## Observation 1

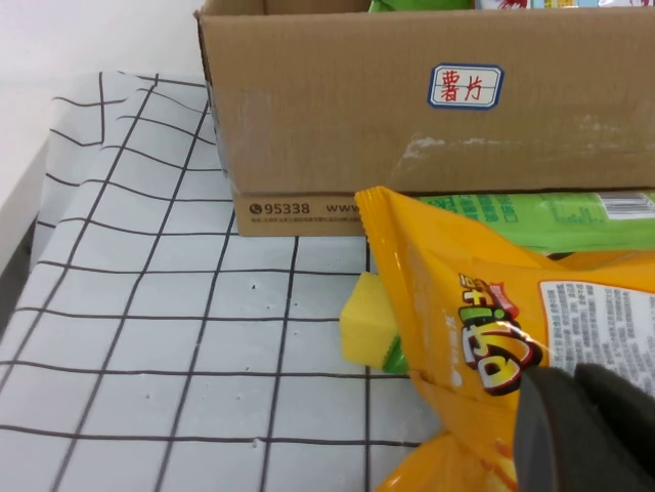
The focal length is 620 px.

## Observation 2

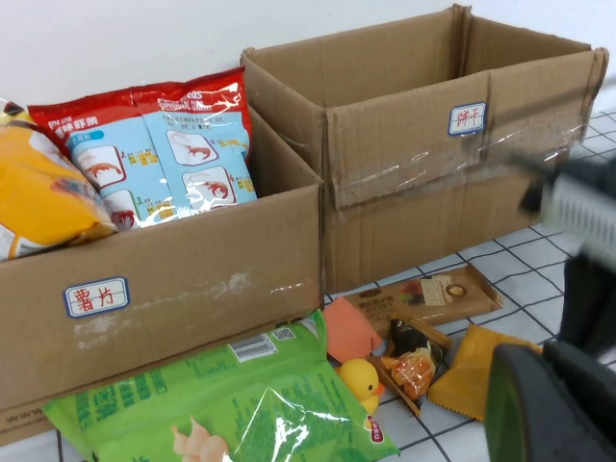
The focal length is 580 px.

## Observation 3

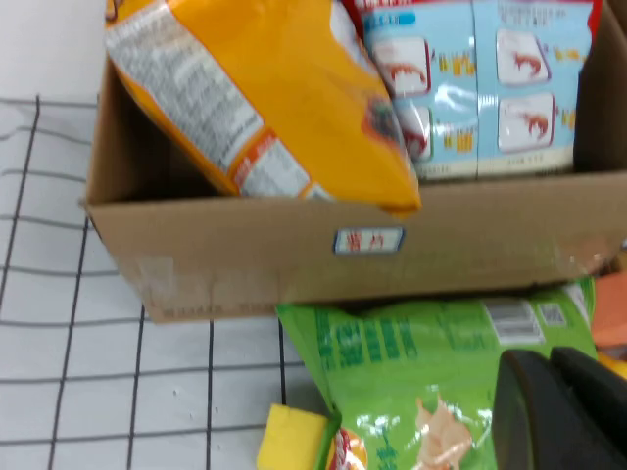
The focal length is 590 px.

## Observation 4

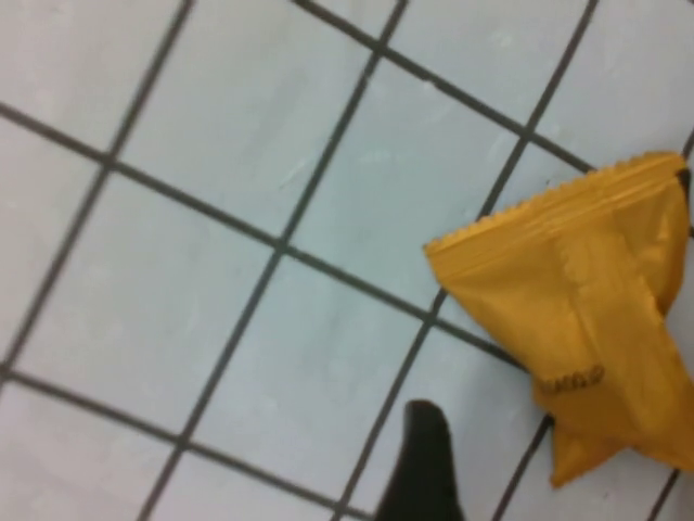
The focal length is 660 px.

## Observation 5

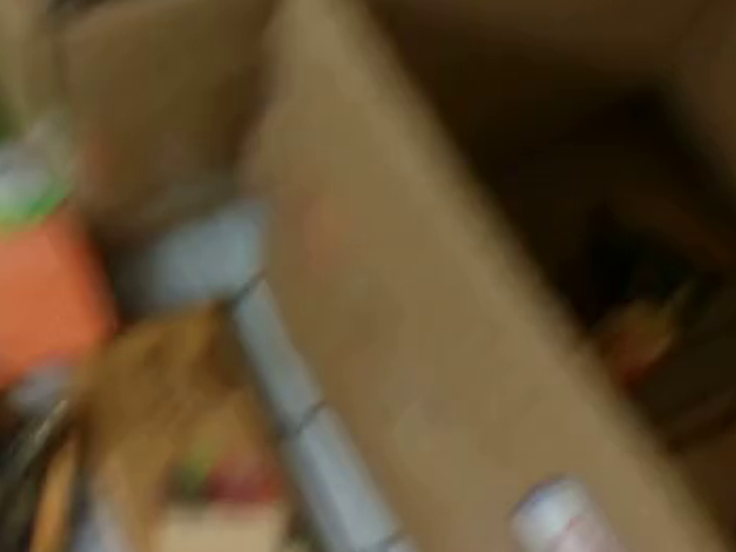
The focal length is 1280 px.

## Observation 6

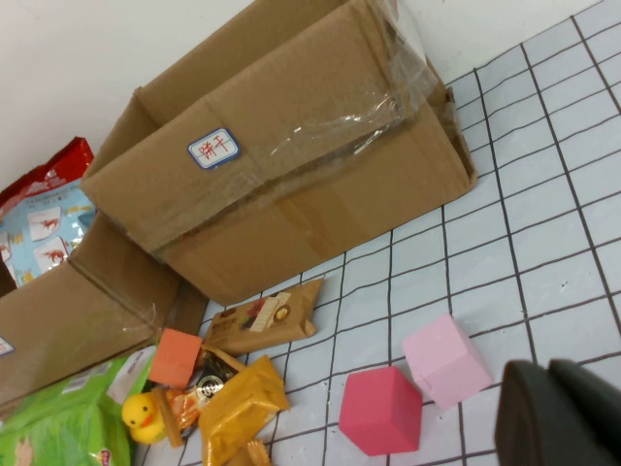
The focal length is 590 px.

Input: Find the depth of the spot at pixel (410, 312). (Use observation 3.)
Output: I'd say 36.4 cm.
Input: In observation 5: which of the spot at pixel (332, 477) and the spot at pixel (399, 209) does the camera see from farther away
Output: The spot at pixel (332, 477) is farther.
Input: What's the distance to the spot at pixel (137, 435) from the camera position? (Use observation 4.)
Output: I'd estimate 15.6 cm.
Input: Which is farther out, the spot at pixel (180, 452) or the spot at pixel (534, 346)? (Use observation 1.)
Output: The spot at pixel (180, 452) sits farther back.
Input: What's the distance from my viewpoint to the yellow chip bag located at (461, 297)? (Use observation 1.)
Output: Around 22.0 cm.
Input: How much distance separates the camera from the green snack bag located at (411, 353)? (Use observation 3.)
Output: It's about 34.0 cm away.
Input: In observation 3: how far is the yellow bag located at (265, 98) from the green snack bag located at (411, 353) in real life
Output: The distance is about 16.5 cm.
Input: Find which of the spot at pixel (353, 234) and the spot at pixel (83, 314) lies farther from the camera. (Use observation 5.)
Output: The spot at pixel (83, 314) is deeper.
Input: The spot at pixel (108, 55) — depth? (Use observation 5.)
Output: Somewhere near 28.5 cm.
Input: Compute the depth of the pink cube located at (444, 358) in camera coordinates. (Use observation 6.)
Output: 34.3 cm.
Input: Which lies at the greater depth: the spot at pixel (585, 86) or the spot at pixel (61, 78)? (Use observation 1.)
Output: The spot at pixel (61, 78) is the farther one.
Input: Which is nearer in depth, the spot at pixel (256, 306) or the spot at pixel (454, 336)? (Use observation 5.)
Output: Closer: the spot at pixel (454, 336)
